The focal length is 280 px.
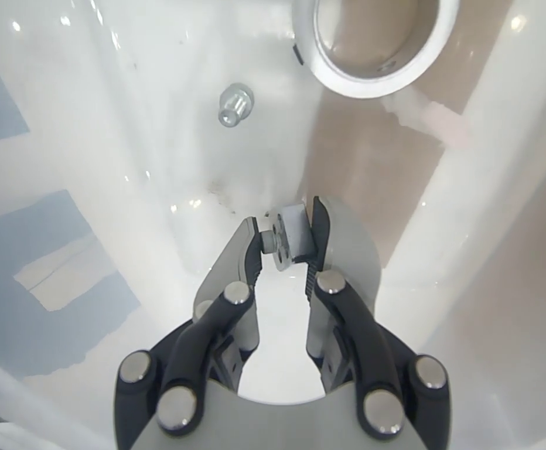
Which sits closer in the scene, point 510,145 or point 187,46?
point 187,46

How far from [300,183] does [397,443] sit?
0.106 m

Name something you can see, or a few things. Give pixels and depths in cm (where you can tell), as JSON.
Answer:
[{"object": "white ring", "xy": [304, 10]}, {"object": "small square metal plate", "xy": [292, 227], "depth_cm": 11.8}, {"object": "silver bolt", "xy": [235, 103], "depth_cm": 11.2}]

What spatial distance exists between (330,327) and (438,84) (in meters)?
0.101

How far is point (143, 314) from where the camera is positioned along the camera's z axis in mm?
204

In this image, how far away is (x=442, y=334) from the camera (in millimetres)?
209

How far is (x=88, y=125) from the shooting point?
0.387 feet

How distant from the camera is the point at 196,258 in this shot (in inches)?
6.83

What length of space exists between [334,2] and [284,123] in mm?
45

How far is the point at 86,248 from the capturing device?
0.159 meters

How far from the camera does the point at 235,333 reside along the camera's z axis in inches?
3.25

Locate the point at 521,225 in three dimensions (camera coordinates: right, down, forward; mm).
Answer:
(132, 0, 142)

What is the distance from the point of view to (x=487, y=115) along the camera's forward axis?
0.113 metres

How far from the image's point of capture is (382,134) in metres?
0.120

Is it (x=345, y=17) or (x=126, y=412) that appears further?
(x=345, y=17)

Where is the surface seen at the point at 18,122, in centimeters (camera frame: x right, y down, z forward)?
(-11.0, -4.5, 11.6)

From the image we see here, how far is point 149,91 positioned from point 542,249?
0.195 metres
